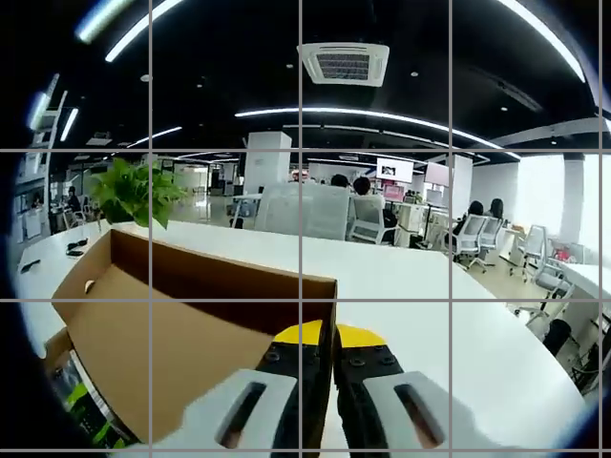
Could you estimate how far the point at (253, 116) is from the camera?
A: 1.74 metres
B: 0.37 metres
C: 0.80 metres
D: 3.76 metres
D: 3.76 metres

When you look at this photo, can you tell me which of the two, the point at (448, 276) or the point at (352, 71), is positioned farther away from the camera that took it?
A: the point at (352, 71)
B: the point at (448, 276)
A: the point at (352, 71)

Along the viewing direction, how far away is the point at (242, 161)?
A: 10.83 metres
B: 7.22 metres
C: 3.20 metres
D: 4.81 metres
D: 4.81 metres

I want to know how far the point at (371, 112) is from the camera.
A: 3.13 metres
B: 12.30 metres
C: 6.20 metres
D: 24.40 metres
A: 3.13 metres

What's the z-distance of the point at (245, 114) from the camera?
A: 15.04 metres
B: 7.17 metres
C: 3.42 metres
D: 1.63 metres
C: 3.42 metres

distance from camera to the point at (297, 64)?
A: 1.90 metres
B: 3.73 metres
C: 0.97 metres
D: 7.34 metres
A: 1.90 metres

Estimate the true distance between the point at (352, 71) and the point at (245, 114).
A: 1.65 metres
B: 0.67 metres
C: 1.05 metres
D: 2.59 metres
D: 2.59 metres

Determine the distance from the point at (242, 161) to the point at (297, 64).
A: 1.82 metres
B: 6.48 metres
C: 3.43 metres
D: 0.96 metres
C: 3.43 metres

